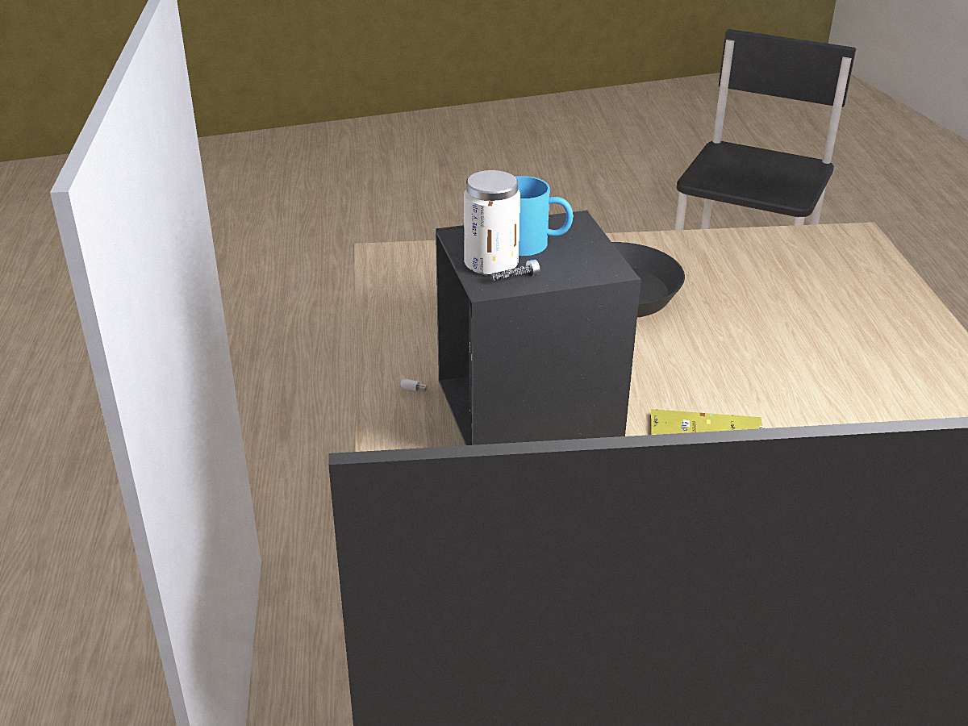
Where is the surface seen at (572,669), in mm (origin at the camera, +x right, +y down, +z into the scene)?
(115, 401, 1436)

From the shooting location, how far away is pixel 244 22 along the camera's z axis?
15.710 ft

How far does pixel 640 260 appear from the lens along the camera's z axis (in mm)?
2193

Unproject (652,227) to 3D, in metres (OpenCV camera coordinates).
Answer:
(0.659, -0.533, 4.306)

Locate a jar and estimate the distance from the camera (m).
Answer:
(491, 222), 1.540 m

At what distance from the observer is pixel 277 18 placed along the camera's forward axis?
4.83 metres

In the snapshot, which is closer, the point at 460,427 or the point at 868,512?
the point at 868,512

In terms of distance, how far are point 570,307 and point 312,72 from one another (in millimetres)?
3756

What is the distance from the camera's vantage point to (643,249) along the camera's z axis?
2.19m

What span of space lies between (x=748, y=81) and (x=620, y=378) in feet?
7.64

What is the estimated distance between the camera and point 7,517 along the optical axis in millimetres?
2915

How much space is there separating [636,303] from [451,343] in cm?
36.1

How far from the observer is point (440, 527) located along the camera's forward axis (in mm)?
1271

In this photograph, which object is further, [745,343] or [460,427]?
[745,343]

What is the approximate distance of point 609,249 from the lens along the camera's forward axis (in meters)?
1.66

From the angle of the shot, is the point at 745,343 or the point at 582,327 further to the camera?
the point at 745,343

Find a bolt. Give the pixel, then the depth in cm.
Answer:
[527, 269], 158.5 cm

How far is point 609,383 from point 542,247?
23.2 cm

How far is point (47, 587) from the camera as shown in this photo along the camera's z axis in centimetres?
270.9
